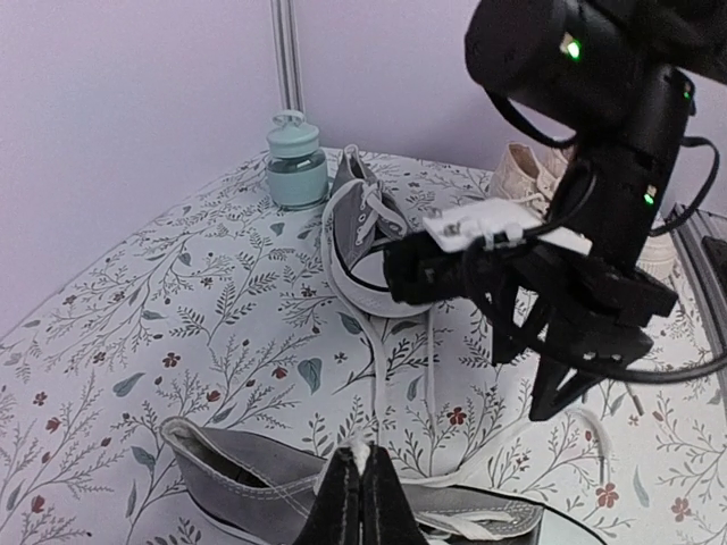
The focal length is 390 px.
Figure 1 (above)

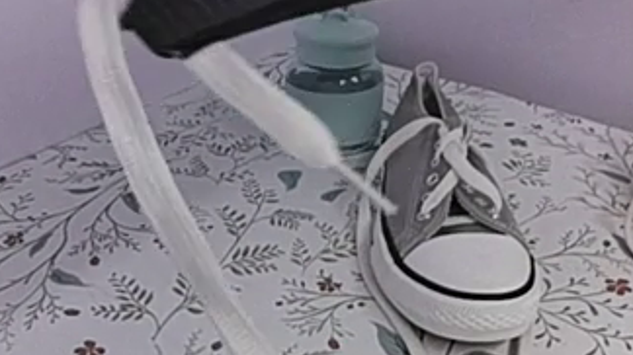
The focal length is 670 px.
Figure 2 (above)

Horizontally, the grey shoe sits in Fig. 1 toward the left.
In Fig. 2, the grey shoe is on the right.
